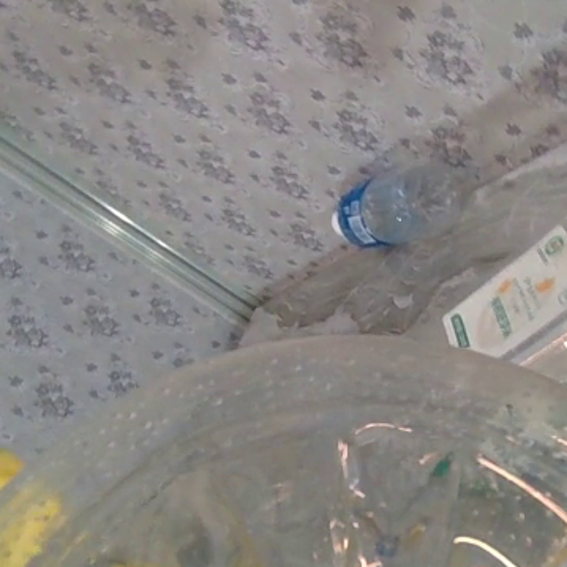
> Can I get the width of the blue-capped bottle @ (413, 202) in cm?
6.8 cm
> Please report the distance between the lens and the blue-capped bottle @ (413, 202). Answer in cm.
57.8 cm
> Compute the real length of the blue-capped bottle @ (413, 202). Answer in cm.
13.4 cm
